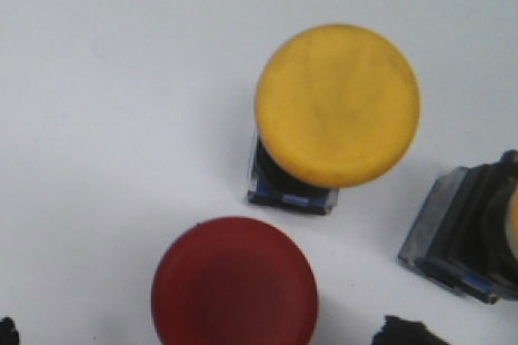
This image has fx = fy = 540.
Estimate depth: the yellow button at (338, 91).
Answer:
It's 0.127 m away.
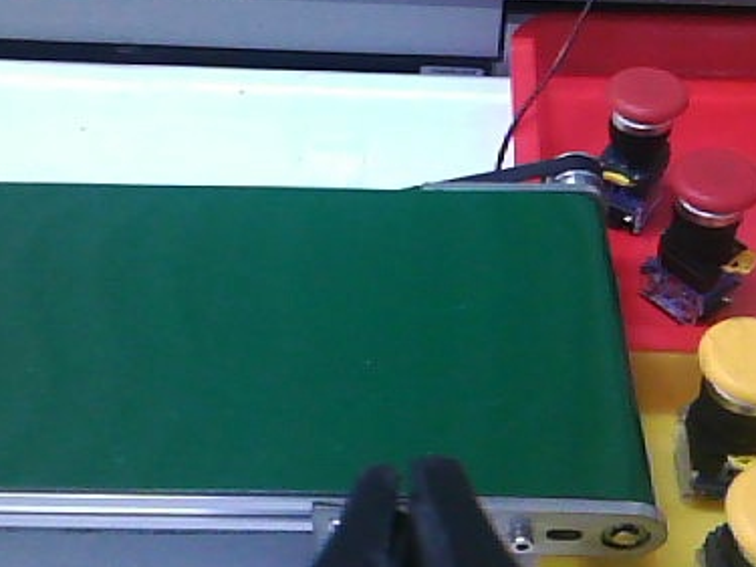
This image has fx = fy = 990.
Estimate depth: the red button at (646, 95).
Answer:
It's 0.455 m away.
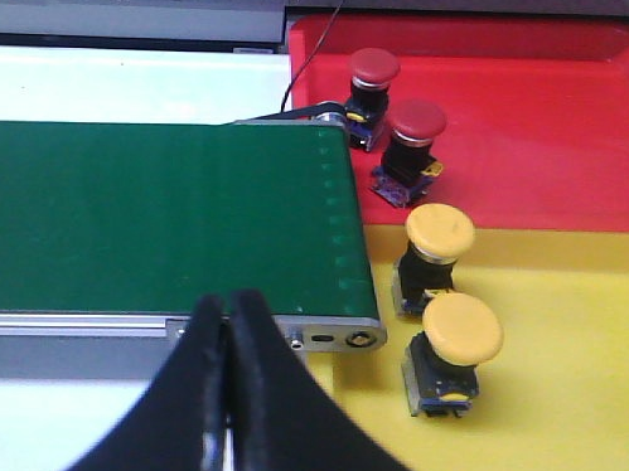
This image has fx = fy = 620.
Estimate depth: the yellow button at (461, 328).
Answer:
It's 0.305 m away.
